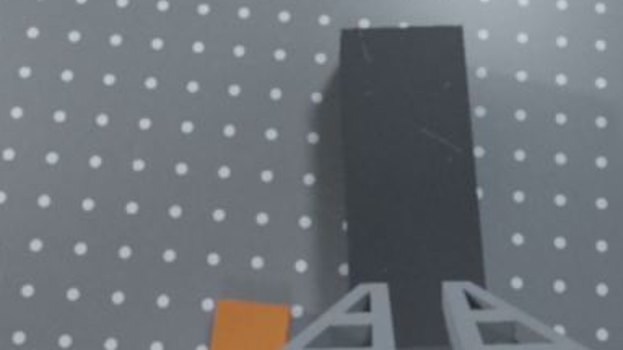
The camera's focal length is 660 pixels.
Robot, how far are your fingertips from the block seen at <244, 339>, in cm? Round it.
=> 15
Robot, how far are your fingertips from the block seen at <409, 171>, in cm? Round it.
=> 13
Robot, how far are your fingertips from the spot at <413, 88>, in cm? Round it.
=> 14
